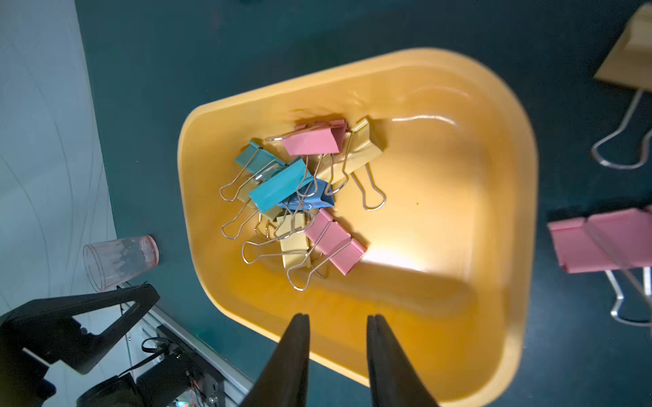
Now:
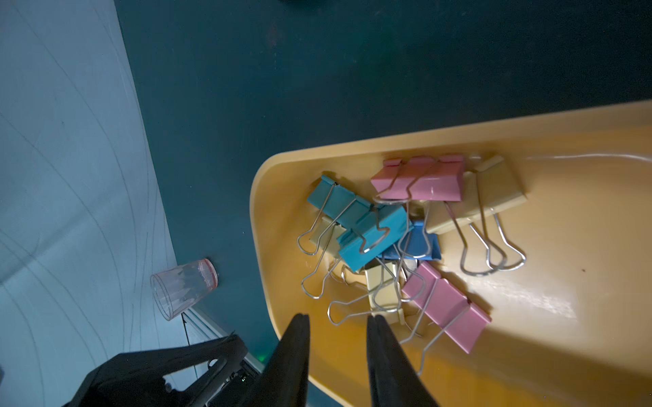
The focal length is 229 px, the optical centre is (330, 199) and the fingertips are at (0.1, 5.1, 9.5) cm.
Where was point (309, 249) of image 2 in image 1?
[229, 196]
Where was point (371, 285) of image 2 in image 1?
[282, 231]
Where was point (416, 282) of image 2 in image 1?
[315, 226]
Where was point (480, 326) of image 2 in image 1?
[357, 256]
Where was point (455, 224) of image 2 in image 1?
[344, 175]
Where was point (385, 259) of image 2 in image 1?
[294, 209]
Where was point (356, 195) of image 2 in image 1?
[275, 157]
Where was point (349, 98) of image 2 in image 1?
[273, 75]
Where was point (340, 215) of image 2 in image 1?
[259, 171]
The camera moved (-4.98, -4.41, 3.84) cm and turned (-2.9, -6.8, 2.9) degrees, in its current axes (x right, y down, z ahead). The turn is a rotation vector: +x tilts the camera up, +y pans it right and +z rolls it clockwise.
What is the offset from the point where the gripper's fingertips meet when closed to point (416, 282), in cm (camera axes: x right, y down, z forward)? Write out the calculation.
Match in image 1: (315, 226)
Lens distortion: small
Corrected for the turn = (315, 226) rotated by (2.9, 6.8, -2.9) degrees = (343, 214)
Shift in x = 343 - 416 = -73 px
Pixels from centre = 343 - 330 = 13 px
Depth = (focal length · move right - pixels from centre · move ahead) / shift = (229 · (-4.98) - 13 · 3.84) / (-73) = (-1140.42 - 49.92) / (-73) = -1190.34 / (-73) = 16.3 cm
Right of the camera ≈ 6.1 cm
Down from the camera ≈ 5.5 cm
Offset = (right, down, depth) - fingertips = (6.1, 5.5, 16.3) - (0.1, 5.1, 9.5) = (6.0, 0.4, 6.8) cm
If I closed now, would that point be between the fingertips? no
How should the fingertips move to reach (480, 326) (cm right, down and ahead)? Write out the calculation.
Match in image 1: (357, 256)
Lens distortion: small
Corrected for the turn = (357, 256) rotated by (2.9, 6.8, -2.9) degrees = (387, 243)
Shift in x = 387 - 480 = -93 px
Pixels from centre = 387 - 330 = 57 px
Depth = (focal length · move right - pixels from centre · move ahead) / shift = (229 · (-4.98) - 57 · 3.84) / (-93) = (-1140.42 - 218.88) / (-93) = -1359.3 / (-93) = 14.6 cm
Right of the camera ≈ 9.6 cm
Down from the camera ≈ 7.6 cm
Offset = (right, down, depth) - fingertips = (9.6, 7.6, 14.6) - (0.1, 5.1, 9.5) = (9.5, 2.5, 5.1) cm
If I closed now, would that point be between the fingertips? no
